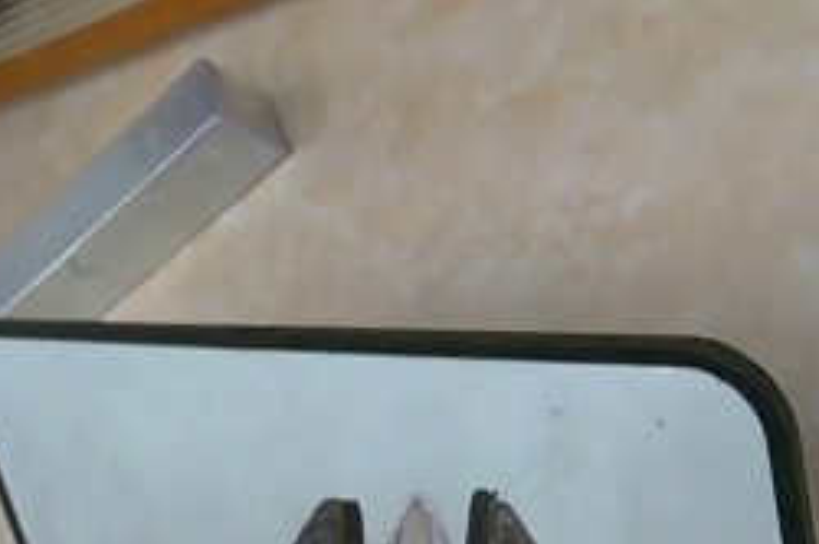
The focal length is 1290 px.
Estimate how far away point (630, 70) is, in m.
0.47
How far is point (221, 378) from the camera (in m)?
0.36
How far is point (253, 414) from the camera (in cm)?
35.9
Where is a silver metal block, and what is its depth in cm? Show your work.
Pixel: (208, 142)
Endpoints: (89, 169), (170, 254)
Apparent span = sqrt((170 - 89)^2 + (254 - 169)^2) = 117 px
Real span: about 5.2 cm
Depth = focal length * real span / apparent span = 1290 * 5.2 / 117 = 57.3 cm
